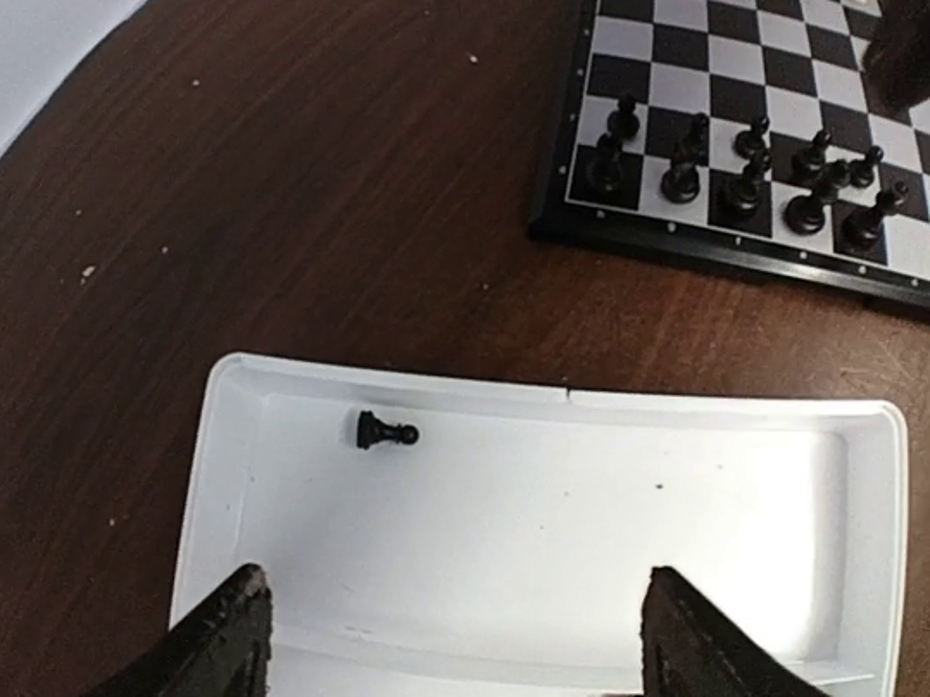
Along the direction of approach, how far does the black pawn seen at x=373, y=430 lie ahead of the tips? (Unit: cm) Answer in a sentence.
Ignoring sideways offset, the black pawn seen at x=373, y=430 is ahead of the fingertips along the gripper's pointing direction by 12.3 cm.
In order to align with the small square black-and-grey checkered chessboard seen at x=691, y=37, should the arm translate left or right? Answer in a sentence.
In this image, the small square black-and-grey checkered chessboard seen at x=691, y=37 sits on the gripper's right.
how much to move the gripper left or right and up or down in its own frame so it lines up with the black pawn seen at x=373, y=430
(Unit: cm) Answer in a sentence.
Aligning the claw with the black pawn seen at x=373, y=430 in the tool frame takes 3.4 cm to the left and 5.5 cm down.
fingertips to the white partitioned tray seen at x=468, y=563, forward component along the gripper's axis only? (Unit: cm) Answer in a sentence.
The white partitioned tray seen at x=468, y=563 lies ahead of the gripper tips, along the gripper axis, by 8.7 cm.
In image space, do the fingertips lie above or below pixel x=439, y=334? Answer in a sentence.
The fingertips appear below pixel x=439, y=334 in the 2D image.
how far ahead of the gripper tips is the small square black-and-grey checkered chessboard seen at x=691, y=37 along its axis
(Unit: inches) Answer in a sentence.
The forward offset of the small square black-and-grey checkered chessboard seen at x=691, y=37 from the gripper's fingertips along the approach axis is 9.9 in.
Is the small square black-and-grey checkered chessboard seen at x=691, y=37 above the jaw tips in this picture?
Yes.
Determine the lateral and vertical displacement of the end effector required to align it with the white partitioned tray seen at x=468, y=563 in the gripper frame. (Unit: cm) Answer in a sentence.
The sideways and vertical offset from the gripper's axis to the white partitioned tray seen at x=468, y=563 is 0.4 cm to the right and 9.3 cm down.
